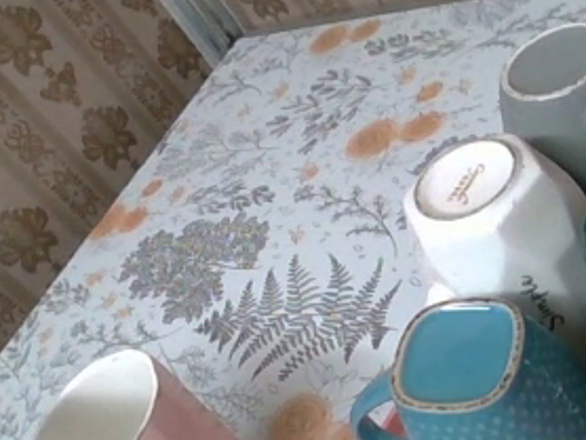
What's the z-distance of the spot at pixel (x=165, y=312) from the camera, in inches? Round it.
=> 24in.
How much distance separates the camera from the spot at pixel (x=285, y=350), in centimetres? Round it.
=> 52cm.
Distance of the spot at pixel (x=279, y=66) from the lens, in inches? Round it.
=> 31in.
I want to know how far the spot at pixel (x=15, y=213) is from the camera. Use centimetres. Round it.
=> 79cm.
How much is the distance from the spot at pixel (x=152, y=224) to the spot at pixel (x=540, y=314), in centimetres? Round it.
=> 43cm.
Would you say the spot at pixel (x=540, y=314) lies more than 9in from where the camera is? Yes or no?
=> Yes.
